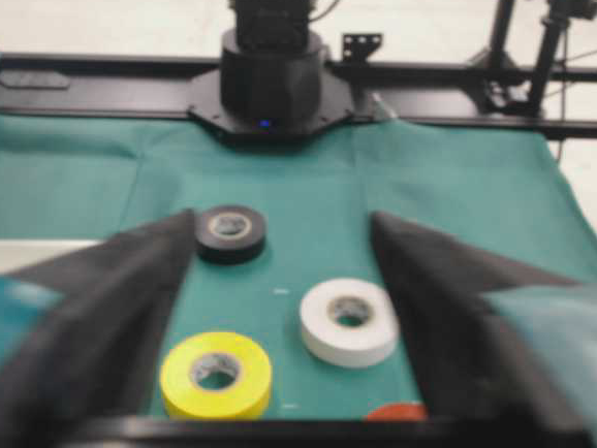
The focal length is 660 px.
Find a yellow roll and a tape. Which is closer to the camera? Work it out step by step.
Yellow roll: pixel (230, 354), depth ≈ 47.5 cm
Tape: pixel (230, 231), depth ≈ 58.3 cm
Comparison: 47.5 < 58.3
Closer to the camera: yellow roll
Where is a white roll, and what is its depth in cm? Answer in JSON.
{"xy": [350, 328], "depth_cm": 49.7}
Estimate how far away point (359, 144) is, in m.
0.77
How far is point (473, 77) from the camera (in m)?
0.92
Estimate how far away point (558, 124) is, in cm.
83.3
